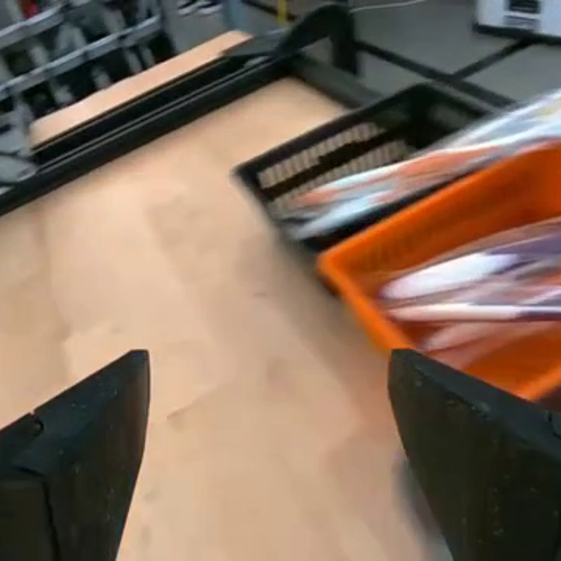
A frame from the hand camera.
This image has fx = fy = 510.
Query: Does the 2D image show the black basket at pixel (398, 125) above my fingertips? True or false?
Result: True.
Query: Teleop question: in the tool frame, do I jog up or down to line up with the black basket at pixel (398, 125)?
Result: up
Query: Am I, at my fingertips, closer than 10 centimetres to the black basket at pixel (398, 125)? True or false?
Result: False.
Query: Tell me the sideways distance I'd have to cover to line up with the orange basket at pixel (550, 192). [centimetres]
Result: 17.2 right
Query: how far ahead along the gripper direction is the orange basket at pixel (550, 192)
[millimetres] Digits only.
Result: 179
